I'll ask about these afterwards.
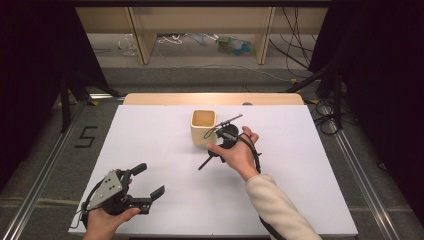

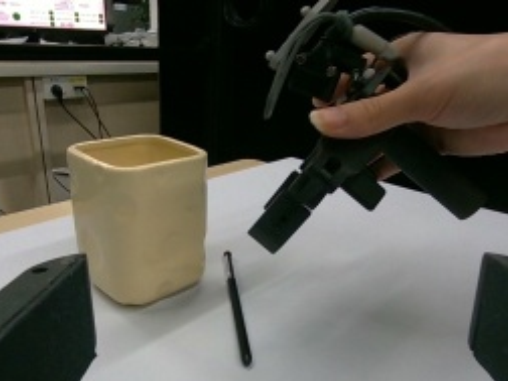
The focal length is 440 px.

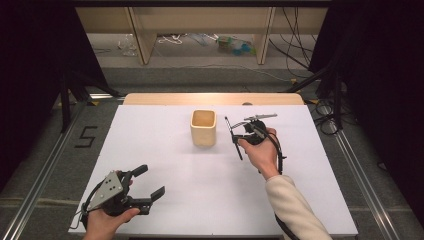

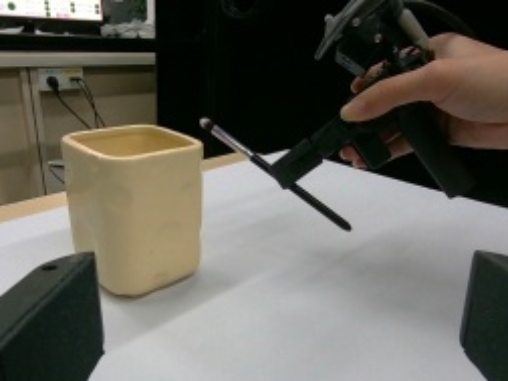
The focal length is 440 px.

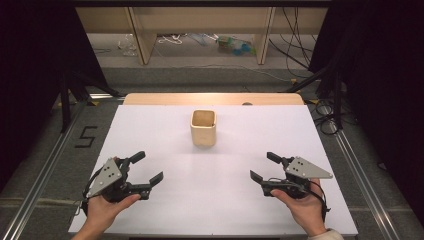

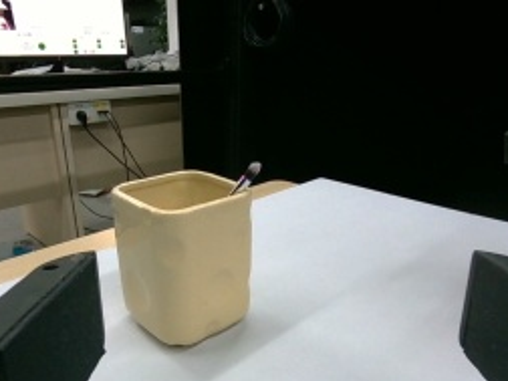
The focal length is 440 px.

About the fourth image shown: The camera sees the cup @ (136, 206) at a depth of 29.0 cm.
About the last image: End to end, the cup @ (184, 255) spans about 13.8 cm.
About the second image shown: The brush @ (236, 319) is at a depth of 31.9 cm.
